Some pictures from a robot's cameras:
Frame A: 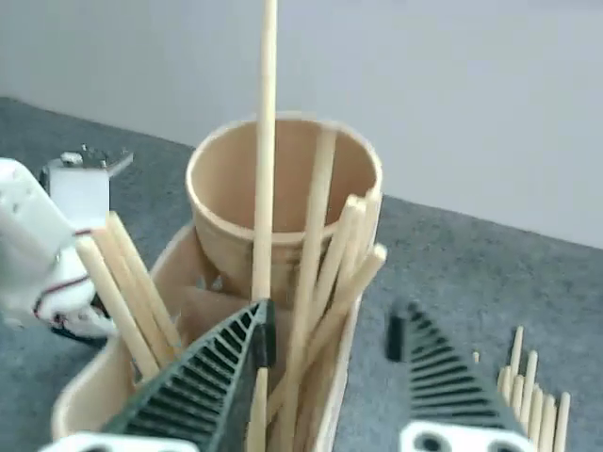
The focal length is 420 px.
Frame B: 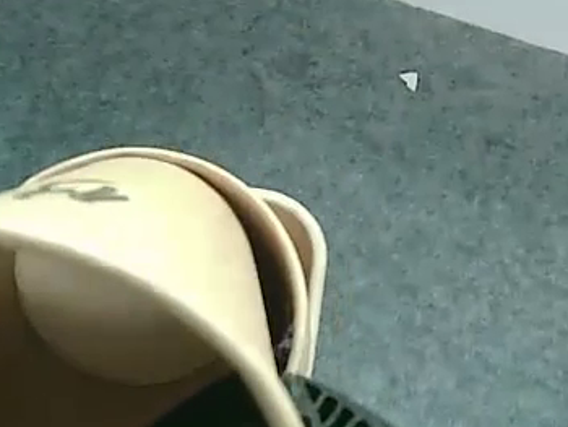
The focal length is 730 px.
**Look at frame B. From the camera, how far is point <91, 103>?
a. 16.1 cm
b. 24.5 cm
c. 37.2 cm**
c.

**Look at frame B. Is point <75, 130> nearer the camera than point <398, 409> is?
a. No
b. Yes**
a.

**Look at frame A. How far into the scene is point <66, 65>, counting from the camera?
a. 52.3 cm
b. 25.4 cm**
a.

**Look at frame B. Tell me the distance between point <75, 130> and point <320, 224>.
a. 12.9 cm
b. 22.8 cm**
a.

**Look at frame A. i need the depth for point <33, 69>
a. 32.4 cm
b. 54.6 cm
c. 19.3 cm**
b.

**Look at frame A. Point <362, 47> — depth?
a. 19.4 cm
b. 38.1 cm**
b.

